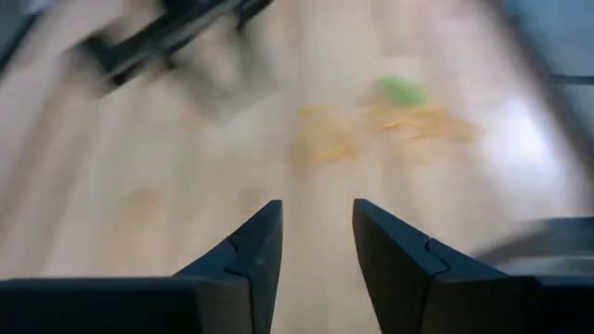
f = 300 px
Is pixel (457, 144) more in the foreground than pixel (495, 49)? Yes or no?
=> yes
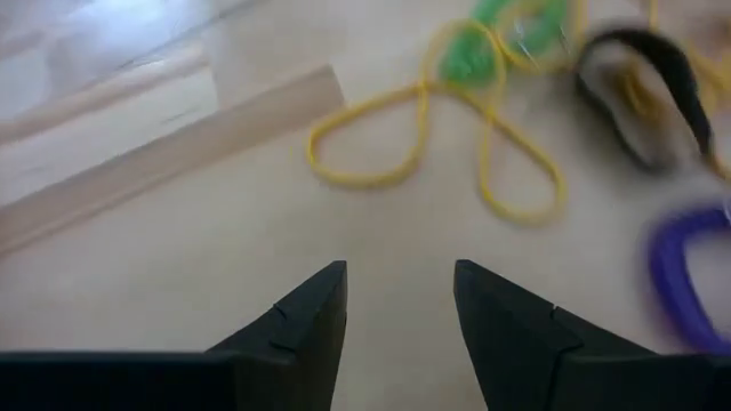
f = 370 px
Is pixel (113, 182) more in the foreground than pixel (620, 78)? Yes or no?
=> no
